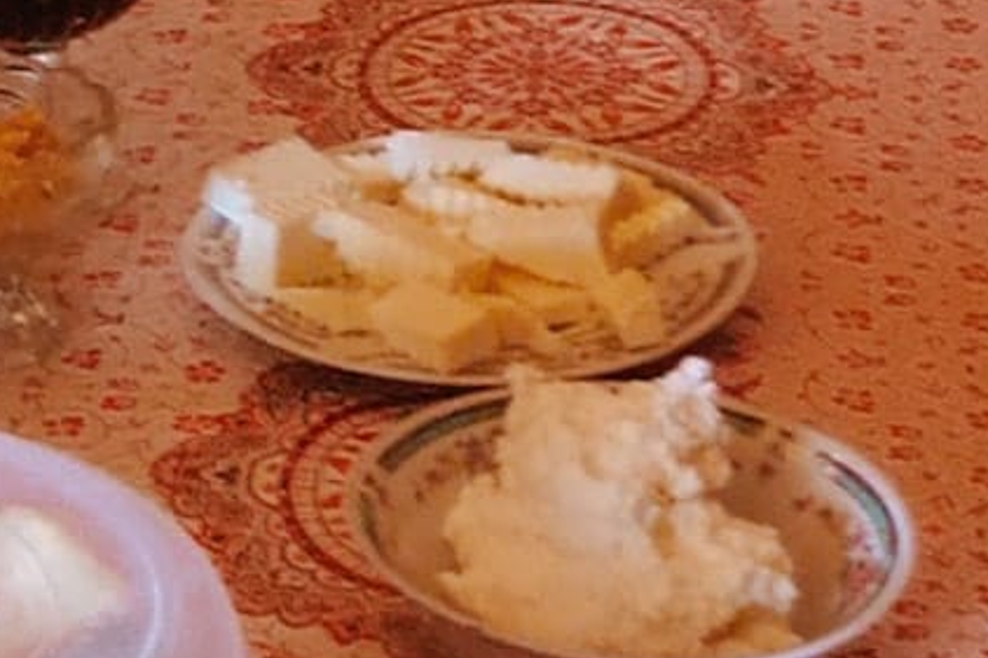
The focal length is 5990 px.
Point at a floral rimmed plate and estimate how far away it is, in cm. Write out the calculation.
Position in the image: (560, 343)
Opposite edges: (216, 314), (750, 272)
Size in the image = sqrt((750 - 216)^2 + (314 - 272)^2) = 536 px
Physical size ≈ 16.3 cm
Depth = focal length * physical size / size in the image = 5990 * 16.3 / 536 = 182.2 cm
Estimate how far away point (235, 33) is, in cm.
204.4
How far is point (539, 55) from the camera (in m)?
2.02
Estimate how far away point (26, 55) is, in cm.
188.8
